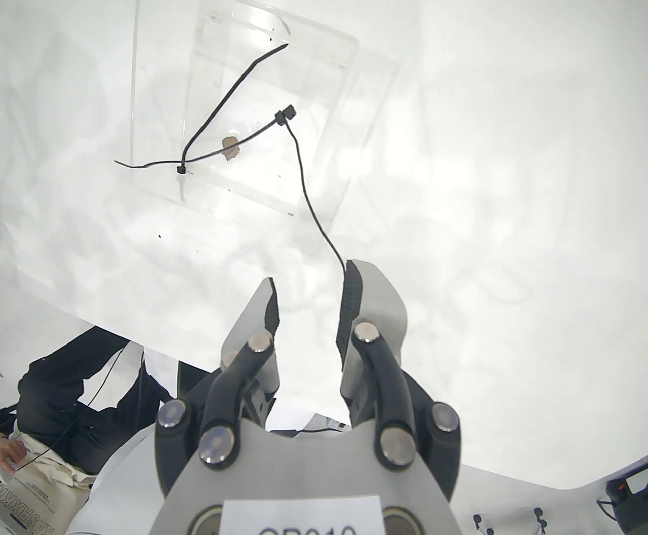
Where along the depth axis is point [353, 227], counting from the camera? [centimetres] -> 17.1 cm
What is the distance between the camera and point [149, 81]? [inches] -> 5.5 in
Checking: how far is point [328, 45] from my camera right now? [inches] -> 4.8 in
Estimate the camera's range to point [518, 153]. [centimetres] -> 13.2 cm
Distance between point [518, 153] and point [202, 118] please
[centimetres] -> 19.2 cm
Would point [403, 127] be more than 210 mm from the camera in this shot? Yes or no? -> no
